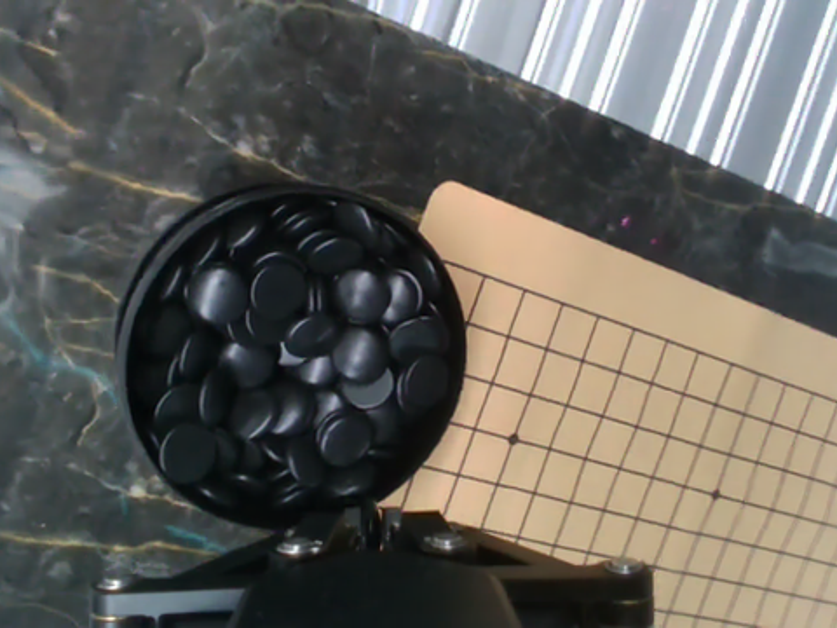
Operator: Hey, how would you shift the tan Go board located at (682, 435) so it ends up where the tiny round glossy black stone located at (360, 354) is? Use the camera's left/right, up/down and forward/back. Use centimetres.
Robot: 16.9 centimetres to the left, 5.0 centimetres up, 12.1 centimetres back
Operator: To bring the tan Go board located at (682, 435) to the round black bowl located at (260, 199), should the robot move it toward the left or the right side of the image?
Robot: Left
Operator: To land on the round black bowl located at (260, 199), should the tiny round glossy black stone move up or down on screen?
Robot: Up
